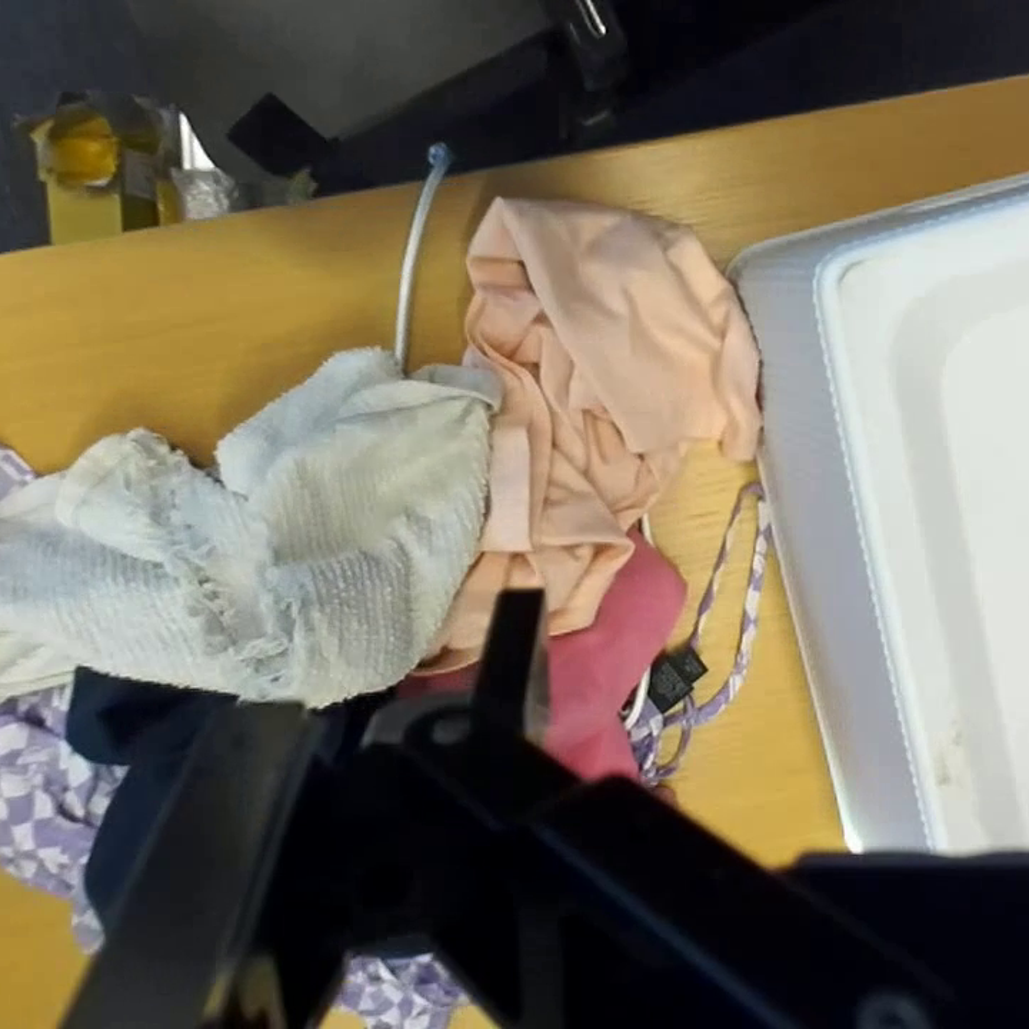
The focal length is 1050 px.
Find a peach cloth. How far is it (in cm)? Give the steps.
Position in the image: (609, 330)
Edges: (581, 628), (629, 212)
Size in the image = sqrt((629 - 581)^2 + (628 - 212)^2) = 419 px
Actual size ≈ 21.2 cm
Distance from the camera = focal length * actual size / size in the image = 1050 * 21.2 / 419 = 53.1 cm
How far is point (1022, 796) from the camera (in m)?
0.464
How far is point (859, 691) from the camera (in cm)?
50.6
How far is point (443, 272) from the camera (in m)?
0.547
